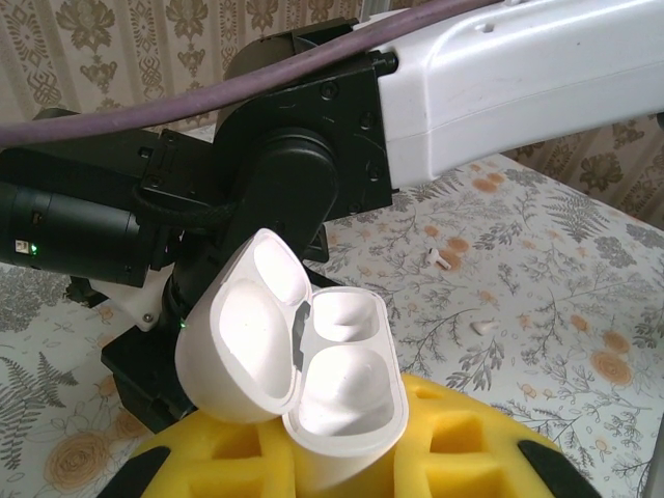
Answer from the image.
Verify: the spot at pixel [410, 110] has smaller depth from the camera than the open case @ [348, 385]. nope
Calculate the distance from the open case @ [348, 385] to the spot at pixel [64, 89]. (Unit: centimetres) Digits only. 62.6
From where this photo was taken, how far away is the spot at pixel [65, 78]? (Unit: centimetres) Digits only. 52.2
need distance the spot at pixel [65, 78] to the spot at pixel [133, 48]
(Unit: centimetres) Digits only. 9.9
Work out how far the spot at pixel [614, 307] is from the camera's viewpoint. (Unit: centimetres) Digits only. 47.8
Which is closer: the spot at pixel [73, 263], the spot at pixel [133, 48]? spot at pixel [73, 263]
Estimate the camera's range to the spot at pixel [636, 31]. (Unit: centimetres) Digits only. 14.6
